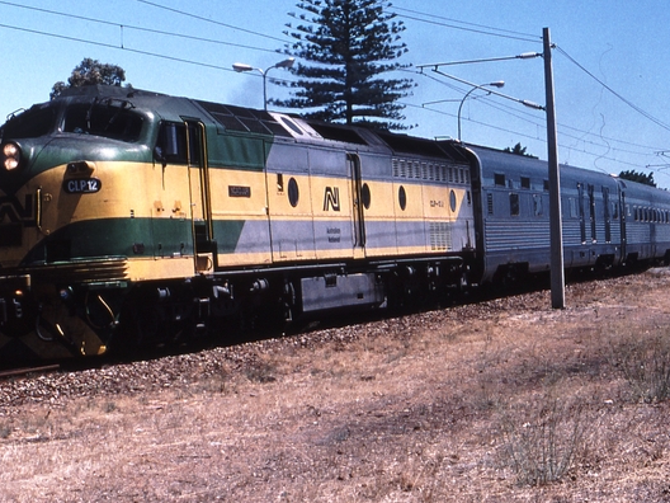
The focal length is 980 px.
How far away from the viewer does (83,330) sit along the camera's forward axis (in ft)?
48.7

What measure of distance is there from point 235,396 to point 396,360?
3.82 meters

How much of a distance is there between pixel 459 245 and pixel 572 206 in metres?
9.62

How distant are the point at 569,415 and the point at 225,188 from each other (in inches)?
344

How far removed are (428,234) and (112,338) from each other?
10.8 metres

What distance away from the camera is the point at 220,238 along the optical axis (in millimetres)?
16793

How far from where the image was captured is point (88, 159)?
14462mm

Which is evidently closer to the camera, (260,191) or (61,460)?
(61,460)

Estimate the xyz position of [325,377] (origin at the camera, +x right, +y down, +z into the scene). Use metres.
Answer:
(-0.14, 1.84, 14.33)

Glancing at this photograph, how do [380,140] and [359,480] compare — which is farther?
[380,140]

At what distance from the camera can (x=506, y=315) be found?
23632mm

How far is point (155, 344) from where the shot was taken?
1740 cm

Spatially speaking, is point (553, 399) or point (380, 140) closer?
point (553, 399)

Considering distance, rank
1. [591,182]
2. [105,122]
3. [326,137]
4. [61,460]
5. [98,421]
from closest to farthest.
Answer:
[61,460] → [98,421] → [105,122] → [326,137] → [591,182]

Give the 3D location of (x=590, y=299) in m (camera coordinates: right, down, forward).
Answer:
(7.19, 1.34, 27.79)

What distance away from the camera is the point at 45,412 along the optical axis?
1206 centimetres

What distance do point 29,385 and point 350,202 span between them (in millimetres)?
9511

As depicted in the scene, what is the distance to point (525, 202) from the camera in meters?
31.6

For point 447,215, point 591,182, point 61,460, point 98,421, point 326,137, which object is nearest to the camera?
point 61,460

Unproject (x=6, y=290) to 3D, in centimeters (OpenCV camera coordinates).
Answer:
(-487, 57, 1450)

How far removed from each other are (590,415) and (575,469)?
87.0 inches

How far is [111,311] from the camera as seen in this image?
48.4ft

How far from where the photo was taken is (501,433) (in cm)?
913
